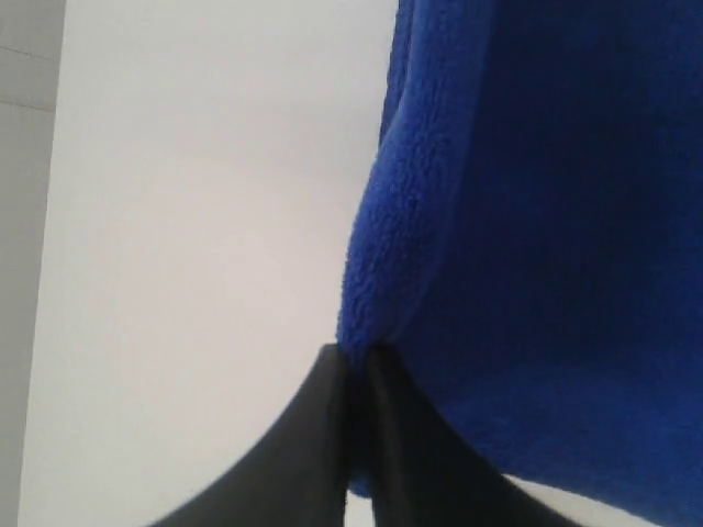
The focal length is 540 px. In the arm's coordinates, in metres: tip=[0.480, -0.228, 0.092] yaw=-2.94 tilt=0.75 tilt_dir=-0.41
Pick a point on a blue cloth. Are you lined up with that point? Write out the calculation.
Blue cloth: pixel (497, 186)
Spot straight below the gripper: (496, 342)
Offset right in the image: about 0.016 m
Offset up in the image: about 0.048 m
Image right, in the arm's axes = (cos(yaw), sin(yaw)) = (cos(-2.94), sin(-2.94)) = (-0.980, -0.200)
Image up, in the arm's axes = (-sin(yaw), cos(yaw)) = (0.200, -0.980)
Move = offset right * image right + offset up * image up = 0.016 * (-0.980, -0.200) + 0.048 * (0.200, -0.980) = (-0.006, -0.050) m
New position = tip + move = (0.480, -0.228) + (-0.006, -0.050) = (0.474, -0.278) m
Distance to move = sqrt((-0.006)^2 + (-0.050)^2) = 0.050 m
Lined up (within 0.02 m)? 0.050 >= 0.02, so no
